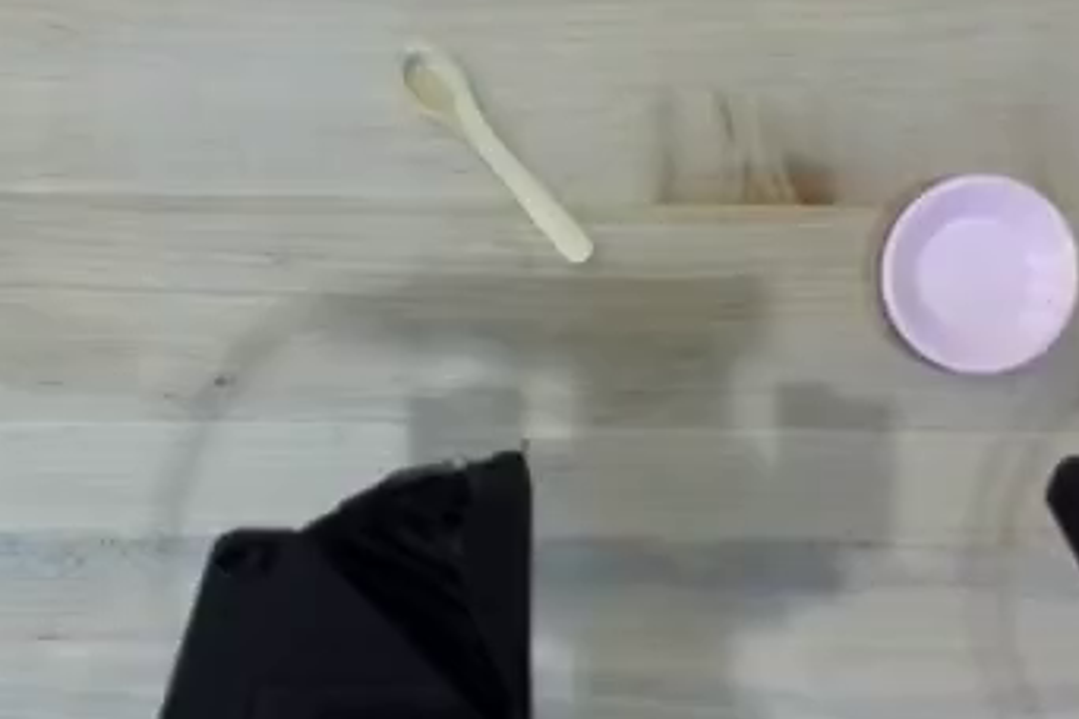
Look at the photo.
Input: Is the small round pink plate small enough across to fit a 12cm opening? Answer yes or no.
Output: Yes
